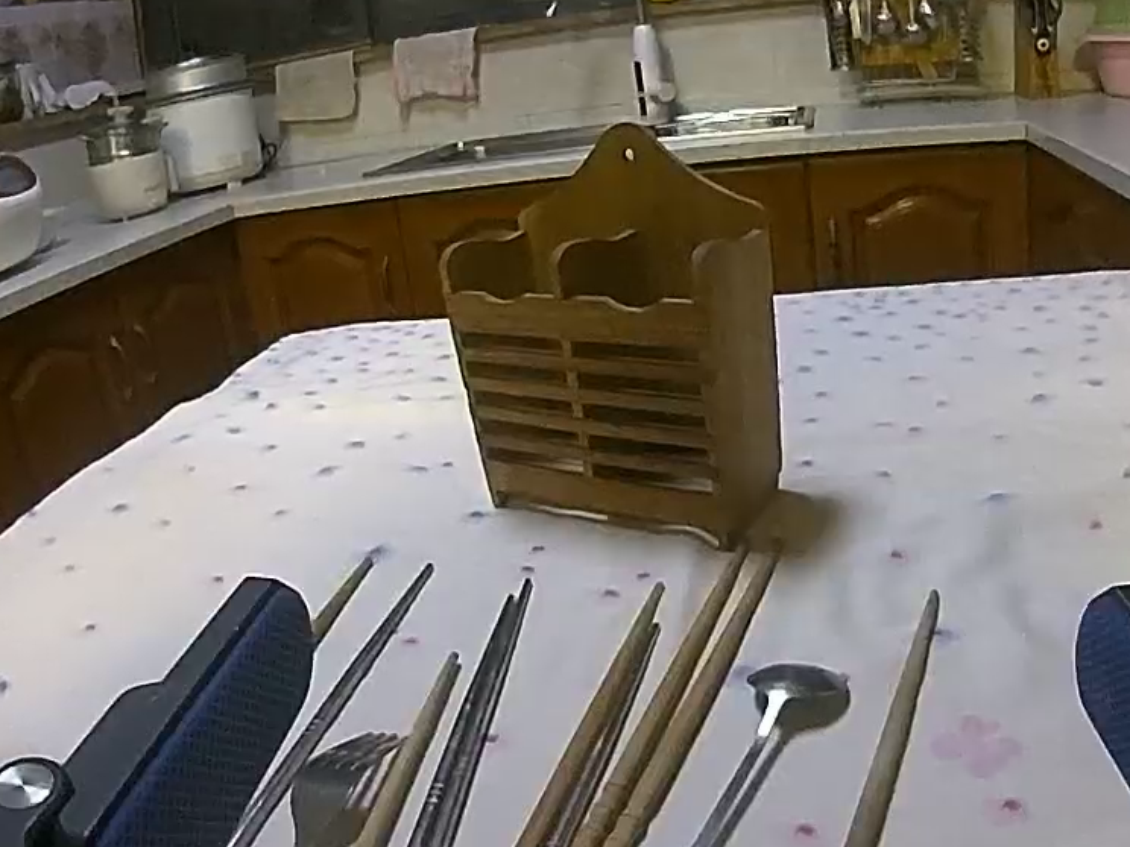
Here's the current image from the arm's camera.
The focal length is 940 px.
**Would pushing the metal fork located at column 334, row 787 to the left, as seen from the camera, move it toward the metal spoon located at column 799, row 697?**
No

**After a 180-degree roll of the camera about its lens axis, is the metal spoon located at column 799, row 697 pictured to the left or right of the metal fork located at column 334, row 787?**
Left

